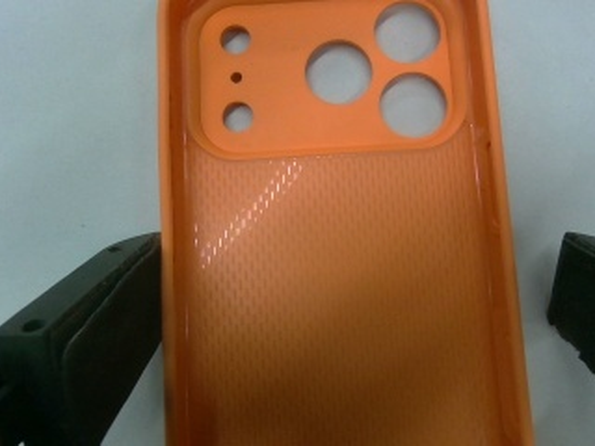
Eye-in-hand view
(1) Compute the norm of the vector from the spot at pixel (244, 118) to the orange phone case at (333, 233). (Unit: metres) Leave out the unit. Don't guess: give N/A if it isn't shown.
Solution: 0.034
(2) The spot at pixel (222, 25) closer than 0.2 metres to the lens?
Solution: yes
